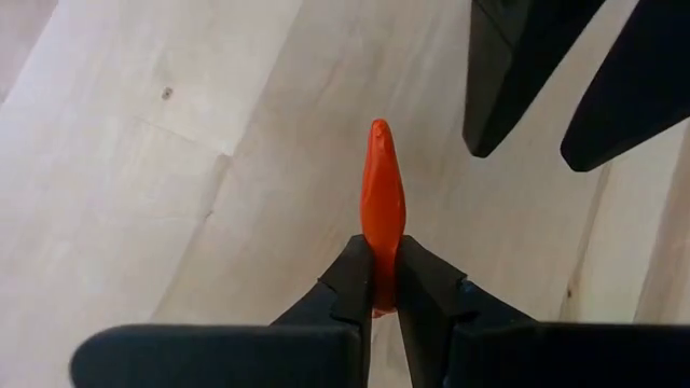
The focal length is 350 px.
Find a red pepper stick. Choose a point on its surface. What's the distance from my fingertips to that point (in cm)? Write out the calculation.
Where the fingertips would meet: pixel (380, 258), depth ~ 11.0 cm
Red pepper stick: pixel (383, 205), depth ~ 9.5 cm
Ahead = object depth - fingertip depth = 9.5 - 11.0 = -1.5 cm
Right of the fingertips ~ -0.1 cm
Down from the fingertips ~ -1.7 cm
Distance = sqrt(ahead**2 + right**2 + down**2) = sqrt((-1.5)**2 + (-0.1)**2 + (-1.7)**2) = 2.3 cm
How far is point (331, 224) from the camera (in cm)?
16.6
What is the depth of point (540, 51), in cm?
6.9
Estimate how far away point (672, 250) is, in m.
0.205
